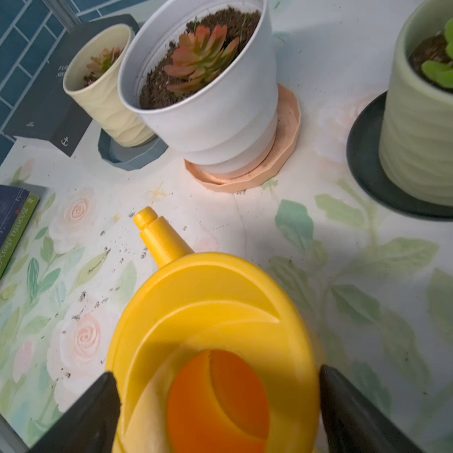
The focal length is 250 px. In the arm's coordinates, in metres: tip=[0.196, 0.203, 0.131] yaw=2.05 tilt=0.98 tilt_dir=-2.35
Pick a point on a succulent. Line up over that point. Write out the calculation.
Succulent: at (202, 59)
Going straight down, the gripper lands at: (279, 373)
Gap right in the image ≈ -0.018 m
Gap up in the image ≈ 0.213 m
Image right, in the arm's axes = (cos(yaw), sin(yaw)) = (cos(2.05), sin(2.05)) = (-0.461, 0.887)
Image up, in the arm's axes = (-sin(yaw), cos(yaw)) = (-0.887, -0.461)
Move = gap right × image right + gap up × image up = -0.018 × (-0.461, 0.887) + 0.213 × (-0.887, -0.461) = (-0.181, -0.114) m
New position = tip + move = (0.196, 0.203) + (-0.181, -0.114) = (0.015, 0.089) m
Length of the move = √((-0.181)² + (-0.114)²) = 0.214 m
Lined up before the move (within 0.02 m)? 0.214 ≥ 0.02, so no
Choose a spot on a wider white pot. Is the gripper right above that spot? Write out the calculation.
Wider white pot: at (219, 126)
Going straight down, the gripper lands at: (279, 373)
Gap right in the image ≈ -0.010 m
Gap up in the image ≈ 0.158 m
Image right, in the arm's axes = (cos(yaw), sin(yaw)) = (cos(2.05), sin(2.05)) = (-0.461, 0.887)
Image up, in the arm's axes = (-sin(yaw), cos(yaw)) = (-0.887, -0.461)
Move = gap right × image right + gap up × image up = -0.010 × (-0.461, 0.887) + 0.158 × (-0.887, -0.461) = (-0.136, -0.082) m
New position = tip + move = (0.196, 0.203) + (-0.136, -0.082) = (0.060, 0.121) m
Length of the move = √((-0.136)² + (-0.082)²) = 0.159 m
Lined up (within 0.02 m)? 0.159 ≥ 0.02, so no
